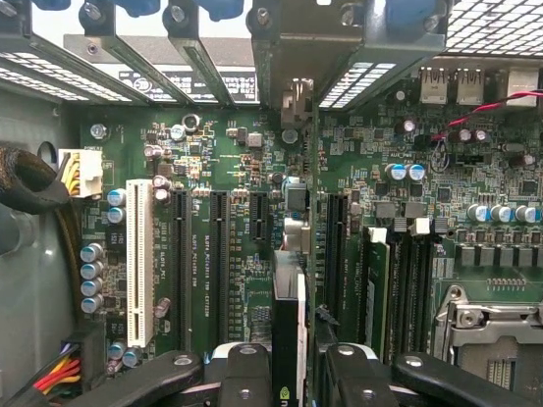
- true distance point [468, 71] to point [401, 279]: 11.0 centimetres
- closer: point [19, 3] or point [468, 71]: point [19, 3]
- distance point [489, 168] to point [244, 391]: 18.1 centimetres
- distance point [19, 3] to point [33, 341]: 15.2 centimetres
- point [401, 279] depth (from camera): 20.7 centimetres
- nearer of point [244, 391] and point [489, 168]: point [244, 391]
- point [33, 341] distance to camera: 18.0 centimetres
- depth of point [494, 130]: 20.0 centimetres
